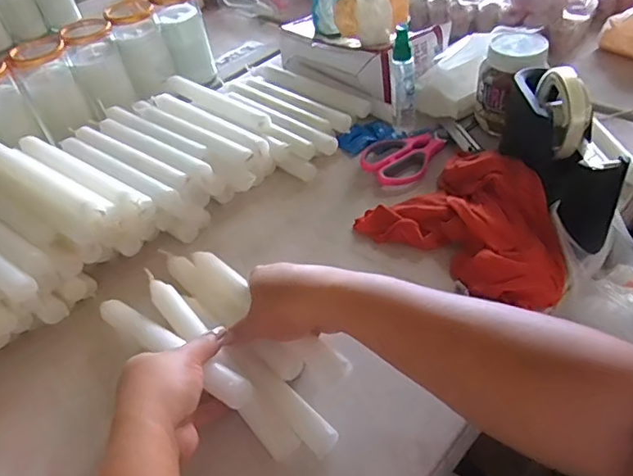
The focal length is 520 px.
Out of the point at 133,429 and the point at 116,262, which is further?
the point at 116,262

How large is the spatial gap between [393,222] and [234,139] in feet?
0.635

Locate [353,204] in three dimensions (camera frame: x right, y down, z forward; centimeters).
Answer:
(4.1, -3.8, 58.6)

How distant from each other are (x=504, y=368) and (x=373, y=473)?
0.441 ft

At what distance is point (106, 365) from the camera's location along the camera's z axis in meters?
0.480

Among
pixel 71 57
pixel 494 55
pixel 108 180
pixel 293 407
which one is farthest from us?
pixel 71 57

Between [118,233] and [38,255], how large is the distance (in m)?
0.073

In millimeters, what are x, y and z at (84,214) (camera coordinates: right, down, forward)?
(-205, -21, 467)

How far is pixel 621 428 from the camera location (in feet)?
0.916

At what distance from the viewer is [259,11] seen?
1.055 meters

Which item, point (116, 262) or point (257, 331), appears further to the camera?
point (116, 262)

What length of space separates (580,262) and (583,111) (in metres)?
0.141

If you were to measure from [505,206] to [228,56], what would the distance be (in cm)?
61.6

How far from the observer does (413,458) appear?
383mm

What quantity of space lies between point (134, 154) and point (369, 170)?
0.267m

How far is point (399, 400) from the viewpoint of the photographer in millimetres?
404

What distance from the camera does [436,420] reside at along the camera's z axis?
1.295 ft

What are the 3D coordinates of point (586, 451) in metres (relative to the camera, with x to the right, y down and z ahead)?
(0.154, 0.121, 0.294)

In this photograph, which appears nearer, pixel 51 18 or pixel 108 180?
pixel 108 180

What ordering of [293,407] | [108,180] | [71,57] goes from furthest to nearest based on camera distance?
[71,57] → [108,180] → [293,407]

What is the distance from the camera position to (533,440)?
0.310 metres

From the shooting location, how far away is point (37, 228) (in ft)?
1.580

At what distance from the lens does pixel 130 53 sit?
764mm
